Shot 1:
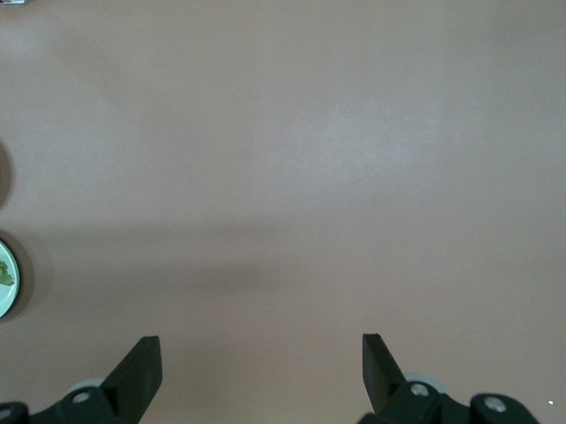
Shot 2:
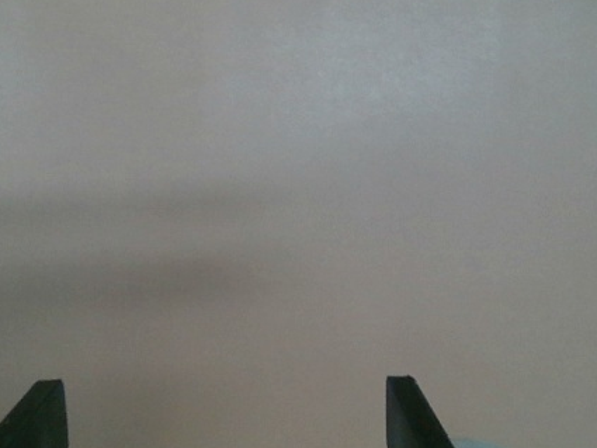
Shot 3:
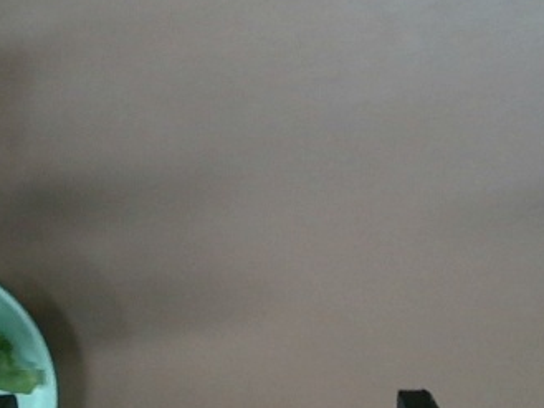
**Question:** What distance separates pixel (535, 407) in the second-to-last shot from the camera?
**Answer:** It's about 69.2cm away.

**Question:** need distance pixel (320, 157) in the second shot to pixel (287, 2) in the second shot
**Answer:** Roughly 17.8cm in a straight line.

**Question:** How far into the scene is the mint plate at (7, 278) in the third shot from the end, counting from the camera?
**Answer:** I'd estimate 64.3cm.

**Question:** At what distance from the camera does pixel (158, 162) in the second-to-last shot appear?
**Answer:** That's 62.0cm.

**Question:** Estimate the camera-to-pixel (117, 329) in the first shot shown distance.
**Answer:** 67.4cm, roughly.

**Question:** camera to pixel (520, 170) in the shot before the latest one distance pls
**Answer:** About 63.3cm.

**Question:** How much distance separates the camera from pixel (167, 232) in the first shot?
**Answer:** 64.8cm or so.

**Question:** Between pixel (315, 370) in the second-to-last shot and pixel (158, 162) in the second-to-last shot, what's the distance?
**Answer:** Close to 31.3cm.

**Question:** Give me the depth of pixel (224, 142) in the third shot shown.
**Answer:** About 44.2cm.

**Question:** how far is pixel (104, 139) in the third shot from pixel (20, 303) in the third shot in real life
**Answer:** About 13.6cm.

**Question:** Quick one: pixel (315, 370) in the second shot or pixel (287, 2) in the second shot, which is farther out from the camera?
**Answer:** Pixel (315, 370) in the second shot is deeper.

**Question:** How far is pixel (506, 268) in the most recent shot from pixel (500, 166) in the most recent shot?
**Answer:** 7.4cm

